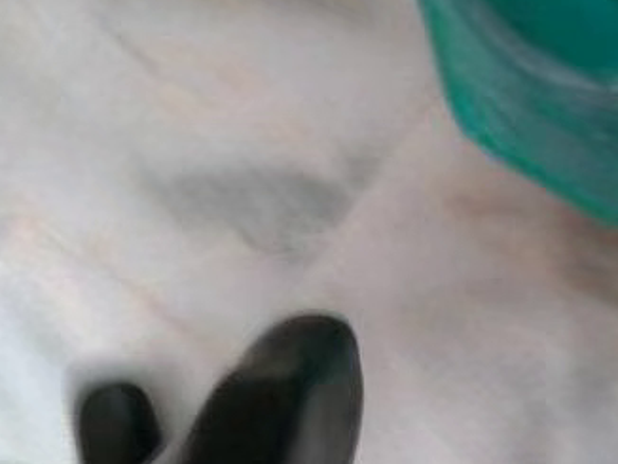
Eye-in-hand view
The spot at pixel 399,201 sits 69.0 cm from the camera.
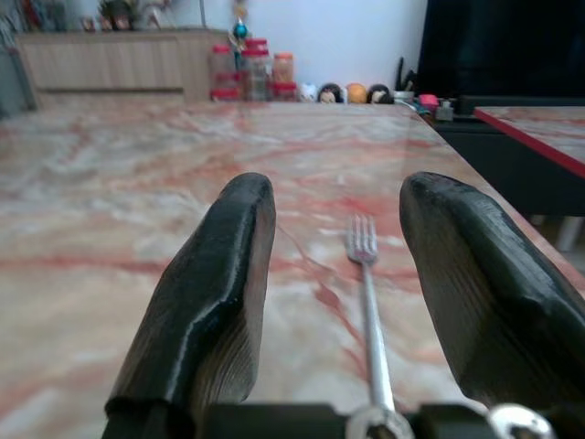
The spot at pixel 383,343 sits 20.6 cm from the camera.
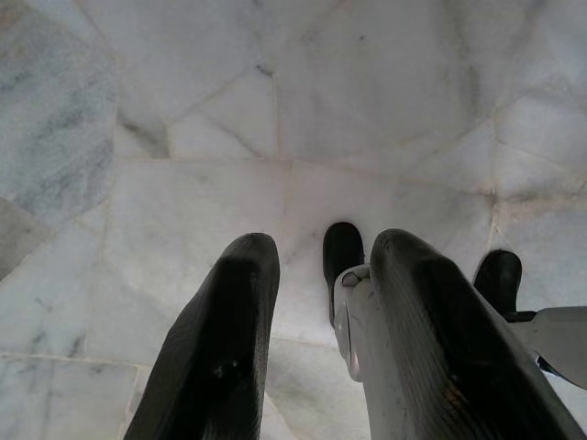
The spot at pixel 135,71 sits 69.0 cm from the camera.
